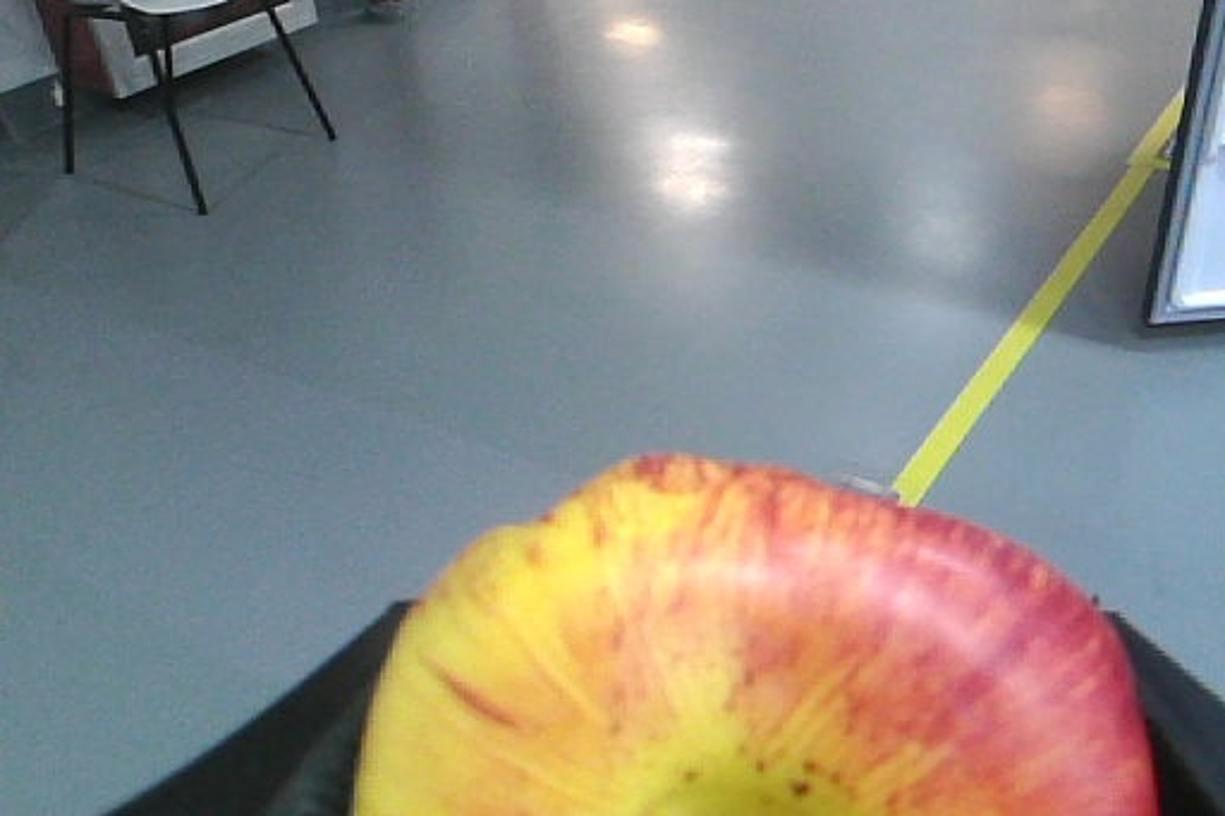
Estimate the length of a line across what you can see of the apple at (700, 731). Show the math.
Real size ≈ 6.0 cm
Edge pixels: (364, 731), (1144, 731)
Size in the image = 1144 − 364 = 780 px
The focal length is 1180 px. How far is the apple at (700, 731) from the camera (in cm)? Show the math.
Distance = focal length × real size / size in the image = 1180 × 6.0 / 780 = 9.1 cm
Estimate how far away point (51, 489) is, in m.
1.92
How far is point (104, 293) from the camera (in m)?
2.44
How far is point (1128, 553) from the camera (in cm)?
173.3
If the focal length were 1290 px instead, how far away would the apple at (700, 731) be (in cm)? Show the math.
Distance = focal length × real size / size in the image = 1290 × 6.0 / 780 = 9.9 cm
